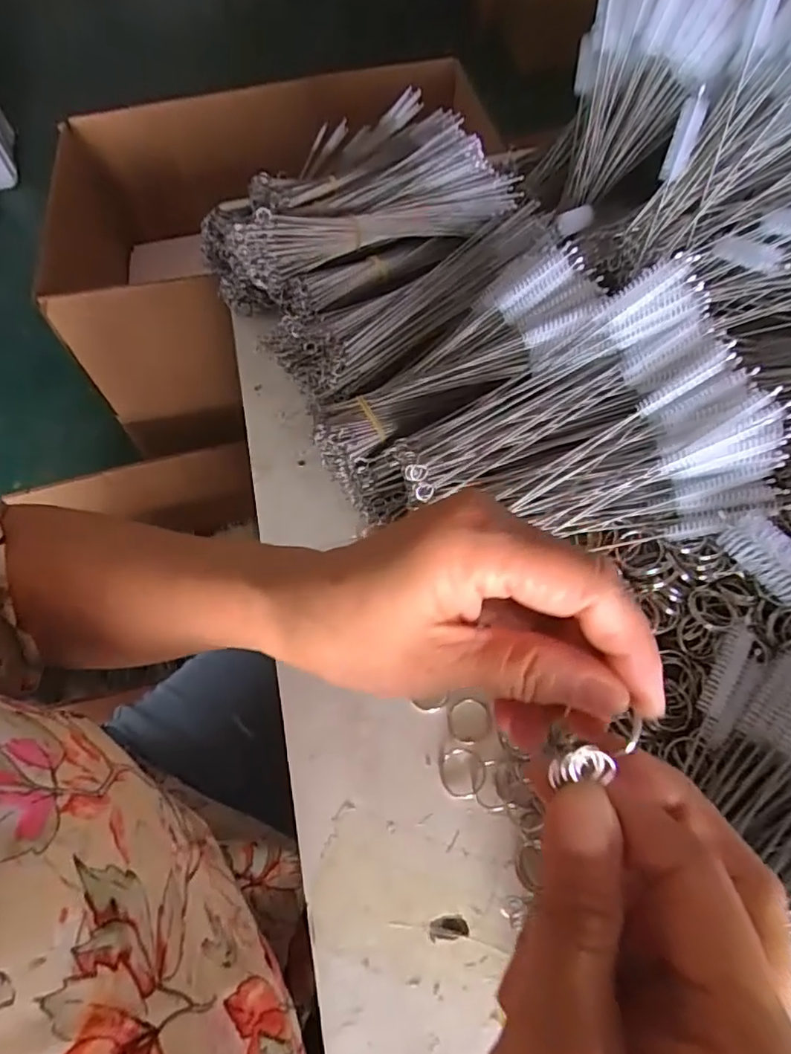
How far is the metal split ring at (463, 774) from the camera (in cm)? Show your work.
Opposite edges: (463, 748), (463, 799)
True span ≈ 2.7 cm
Span in pixels = 799 - 748 = 51 px
Focal length ≈ 590 px
Distance = focal length · true span / span in pixels = 590 · 2.7 / 51 = 31.2 cm
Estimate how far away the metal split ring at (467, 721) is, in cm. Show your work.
Opposite edges: (468, 698), (468, 743)
True span ≈ 2.5 cm
Span in pixels = 743 - 698 = 45 px
Distance = focal length · true span / span in pixels = 590 · 2.5 / 45 = 32.8 cm
